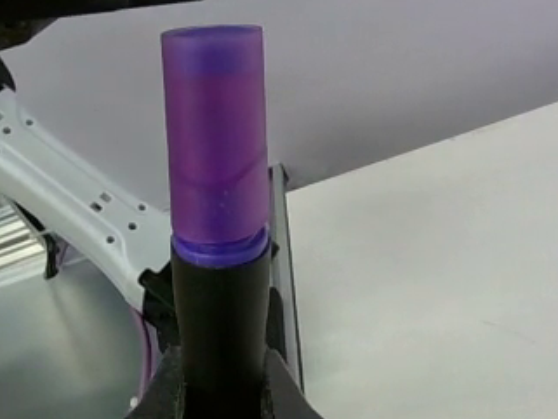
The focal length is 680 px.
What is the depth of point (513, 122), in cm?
68.6
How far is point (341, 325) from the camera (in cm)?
58.4
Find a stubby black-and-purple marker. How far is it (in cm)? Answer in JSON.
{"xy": [211, 63], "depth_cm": 9.0}
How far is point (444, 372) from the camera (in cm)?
50.9
